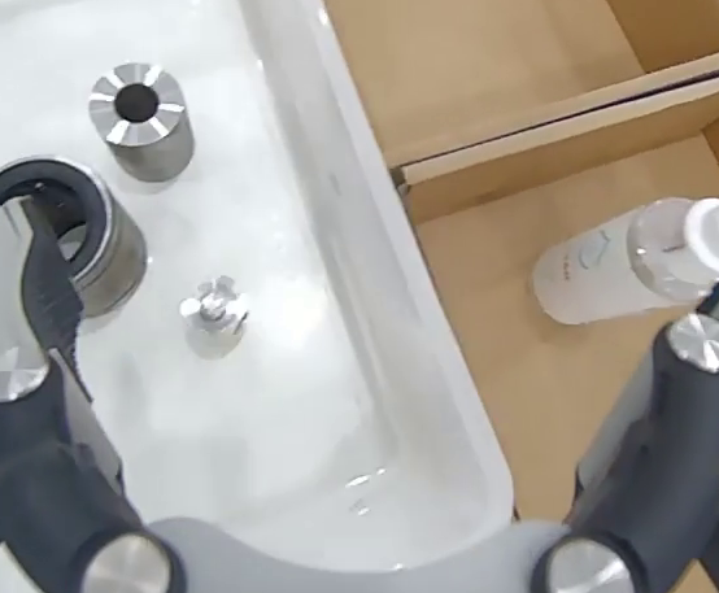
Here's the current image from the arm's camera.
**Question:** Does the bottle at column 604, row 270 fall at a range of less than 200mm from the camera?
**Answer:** No

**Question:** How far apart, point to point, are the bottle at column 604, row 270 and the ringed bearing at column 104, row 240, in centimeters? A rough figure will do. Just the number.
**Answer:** 19

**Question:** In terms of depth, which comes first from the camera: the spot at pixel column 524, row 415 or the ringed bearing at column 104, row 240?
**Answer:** ringed bearing at column 104, row 240

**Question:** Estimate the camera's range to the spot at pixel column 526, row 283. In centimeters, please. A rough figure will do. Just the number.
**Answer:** 31

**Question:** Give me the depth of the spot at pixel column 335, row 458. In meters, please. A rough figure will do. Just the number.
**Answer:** 0.29

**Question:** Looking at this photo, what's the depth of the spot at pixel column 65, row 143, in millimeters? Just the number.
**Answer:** 293

